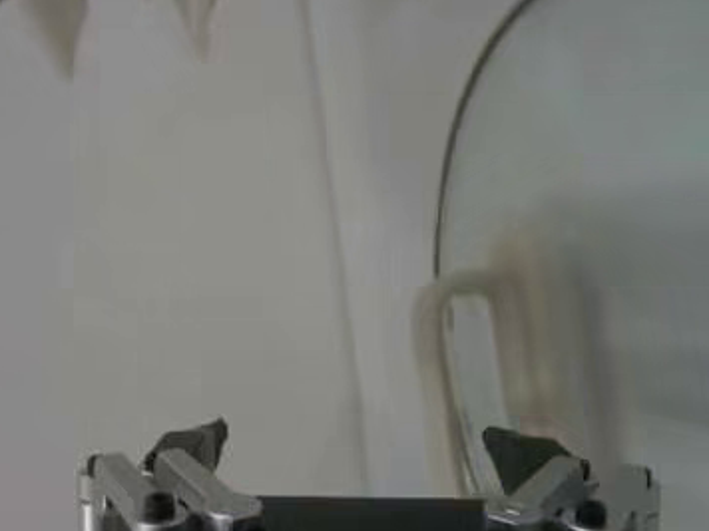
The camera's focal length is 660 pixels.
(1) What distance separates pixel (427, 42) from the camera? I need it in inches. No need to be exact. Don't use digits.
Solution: Fourteen inches
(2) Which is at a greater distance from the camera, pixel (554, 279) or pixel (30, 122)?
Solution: Pixel (30, 122)
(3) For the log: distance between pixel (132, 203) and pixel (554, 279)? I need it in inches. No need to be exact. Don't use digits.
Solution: Sixteen inches
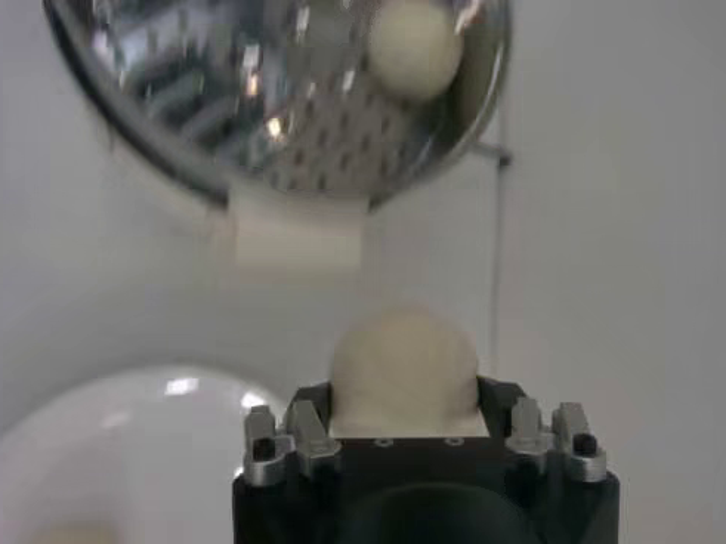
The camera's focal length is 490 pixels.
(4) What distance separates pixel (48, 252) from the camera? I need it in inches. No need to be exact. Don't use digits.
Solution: Sixteen inches
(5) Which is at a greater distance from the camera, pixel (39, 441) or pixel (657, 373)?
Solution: Pixel (657, 373)
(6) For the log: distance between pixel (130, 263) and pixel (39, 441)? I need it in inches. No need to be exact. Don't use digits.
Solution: Six inches
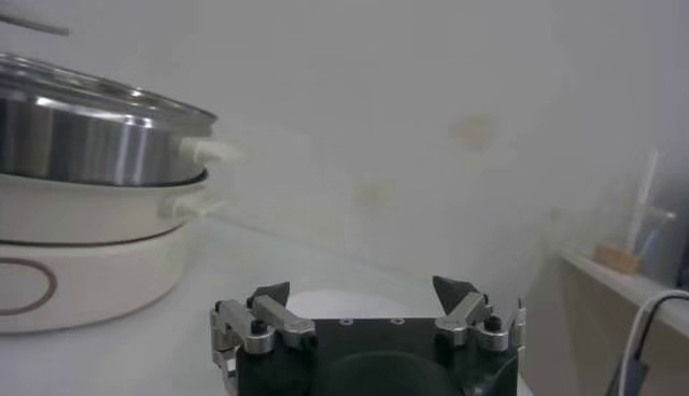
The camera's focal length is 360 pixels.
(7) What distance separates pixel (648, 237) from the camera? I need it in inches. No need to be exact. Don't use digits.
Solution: Twenty-four inches
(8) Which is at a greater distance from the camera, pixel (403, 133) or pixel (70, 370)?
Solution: Pixel (403, 133)
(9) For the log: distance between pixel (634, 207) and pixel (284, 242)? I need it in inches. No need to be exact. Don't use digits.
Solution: Twenty-six inches
